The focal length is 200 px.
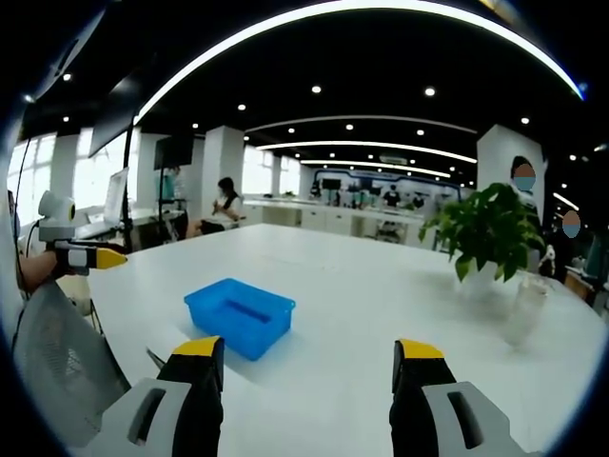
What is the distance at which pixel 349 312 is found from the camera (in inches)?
15.71

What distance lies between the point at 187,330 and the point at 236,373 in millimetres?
130

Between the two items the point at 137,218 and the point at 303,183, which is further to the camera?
the point at 303,183

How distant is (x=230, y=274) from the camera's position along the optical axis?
0.533 meters

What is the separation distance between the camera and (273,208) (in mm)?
3506

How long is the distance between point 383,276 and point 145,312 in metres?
0.655

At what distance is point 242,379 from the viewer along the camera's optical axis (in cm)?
21.3

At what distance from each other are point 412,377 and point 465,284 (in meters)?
0.679

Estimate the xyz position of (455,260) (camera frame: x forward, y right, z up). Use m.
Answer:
(0.815, 0.748, -0.084)

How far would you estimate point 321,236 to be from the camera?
110.9 cm

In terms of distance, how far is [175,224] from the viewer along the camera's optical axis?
6.753 feet

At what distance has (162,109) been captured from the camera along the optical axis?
236.6cm

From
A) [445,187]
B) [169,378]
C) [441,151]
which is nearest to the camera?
[169,378]

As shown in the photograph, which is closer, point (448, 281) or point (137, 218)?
point (448, 281)

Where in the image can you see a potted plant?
(485, 233)

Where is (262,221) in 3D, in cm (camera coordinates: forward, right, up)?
(335.2, -76.8, 37.9)

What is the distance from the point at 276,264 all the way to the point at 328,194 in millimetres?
5018

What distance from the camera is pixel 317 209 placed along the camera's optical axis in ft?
9.566
